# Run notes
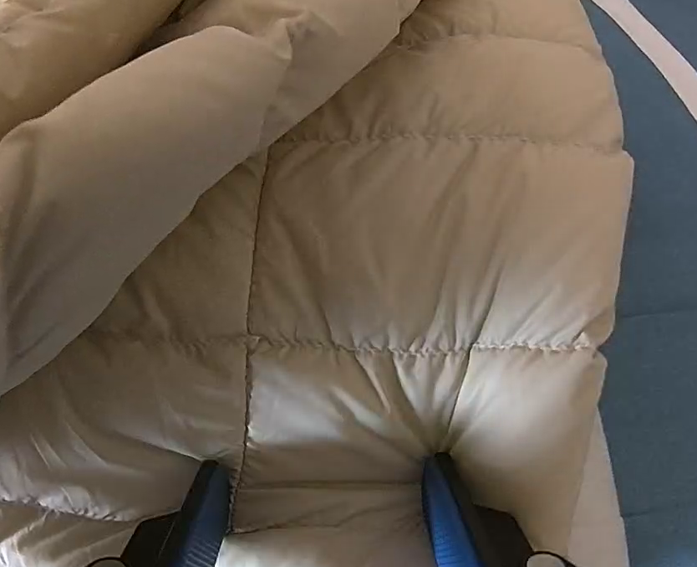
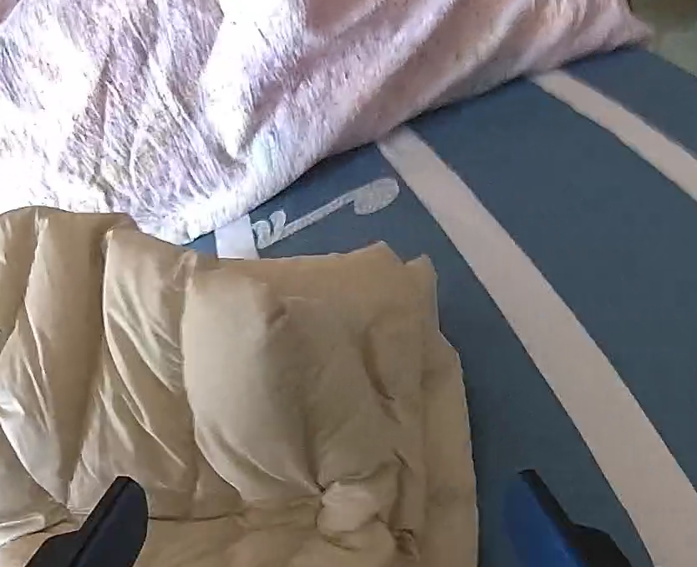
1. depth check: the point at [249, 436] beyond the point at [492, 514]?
no
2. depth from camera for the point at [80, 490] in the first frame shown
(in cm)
10.1
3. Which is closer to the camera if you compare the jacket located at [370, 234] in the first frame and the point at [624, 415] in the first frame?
jacket located at [370, 234] in the first frame
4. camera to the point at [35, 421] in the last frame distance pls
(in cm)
15.0
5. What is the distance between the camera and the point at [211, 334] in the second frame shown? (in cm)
14.5
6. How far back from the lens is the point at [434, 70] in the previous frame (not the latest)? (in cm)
11.1
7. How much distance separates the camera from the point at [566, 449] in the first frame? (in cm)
9.4
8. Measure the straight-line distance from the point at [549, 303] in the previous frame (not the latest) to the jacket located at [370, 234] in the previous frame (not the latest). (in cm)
3.8
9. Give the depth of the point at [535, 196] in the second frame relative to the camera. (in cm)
28.0
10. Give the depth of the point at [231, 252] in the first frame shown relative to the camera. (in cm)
10.5
